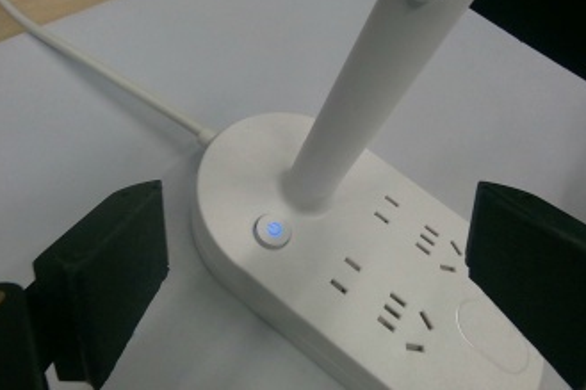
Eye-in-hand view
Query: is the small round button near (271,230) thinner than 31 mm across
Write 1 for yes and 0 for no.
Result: 1
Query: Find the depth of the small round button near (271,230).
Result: The depth of the small round button near (271,230) is 16.5 cm.
